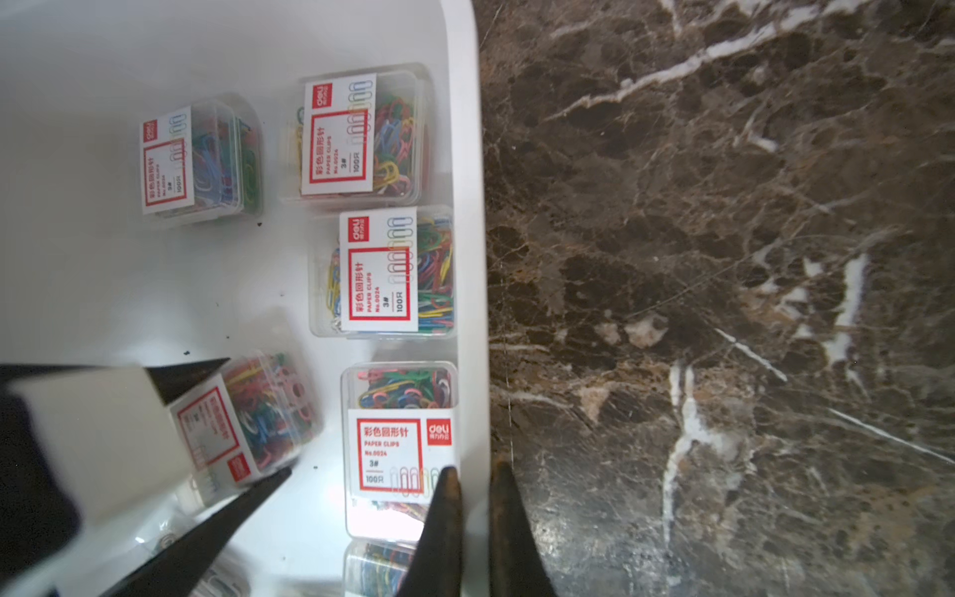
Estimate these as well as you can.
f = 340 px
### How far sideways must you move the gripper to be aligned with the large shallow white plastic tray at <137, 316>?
Roughly 8.0 inches left.

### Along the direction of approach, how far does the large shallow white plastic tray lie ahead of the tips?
That'd be 4.3 inches.

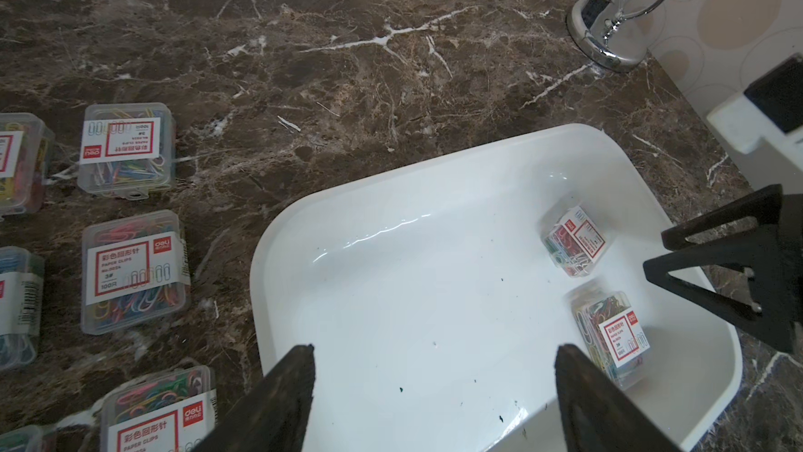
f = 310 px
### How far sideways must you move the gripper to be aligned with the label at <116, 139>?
Roughly 9.5 inches left.

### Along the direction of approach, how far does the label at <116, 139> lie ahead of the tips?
That'd be 6.4 inches.

